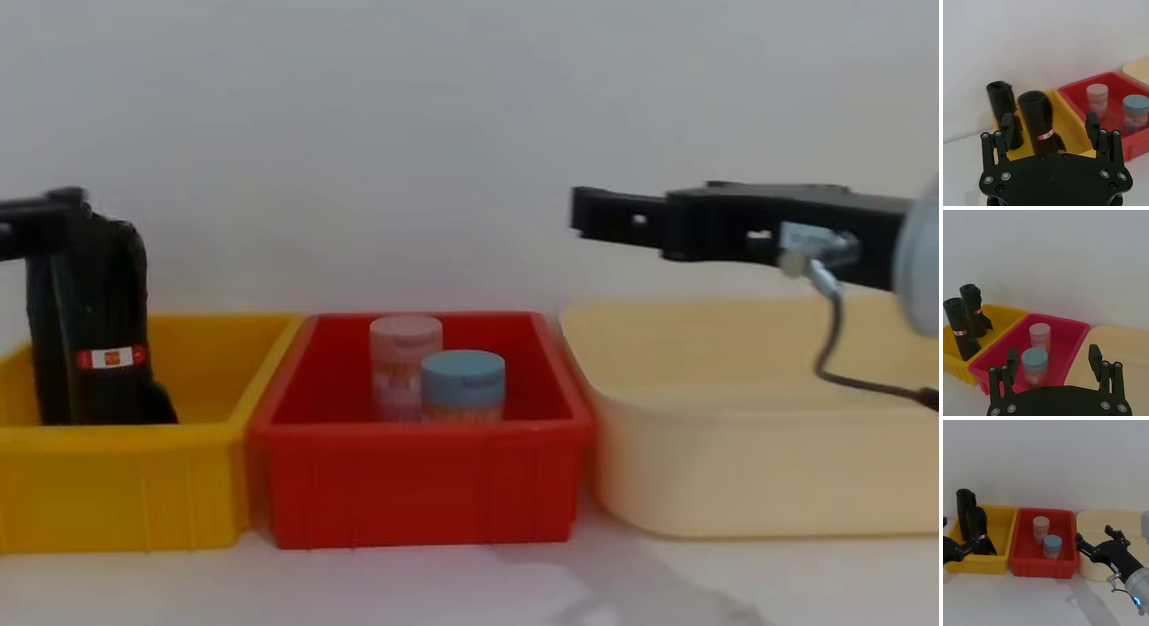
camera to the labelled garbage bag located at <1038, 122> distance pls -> Approx. 27.8 centimeters
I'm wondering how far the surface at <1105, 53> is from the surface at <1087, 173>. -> Approx. 44.6 centimeters
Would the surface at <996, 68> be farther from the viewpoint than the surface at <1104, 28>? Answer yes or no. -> No
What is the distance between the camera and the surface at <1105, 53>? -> Approx. 48.8 centimeters
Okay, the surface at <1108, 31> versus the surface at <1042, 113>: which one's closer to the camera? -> The surface at <1042, 113>
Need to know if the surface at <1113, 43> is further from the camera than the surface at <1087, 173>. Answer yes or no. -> Yes
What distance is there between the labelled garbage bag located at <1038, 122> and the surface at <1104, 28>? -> Approx. 33.7 centimeters
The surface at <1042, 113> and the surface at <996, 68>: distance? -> Approx. 18.7 centimeters
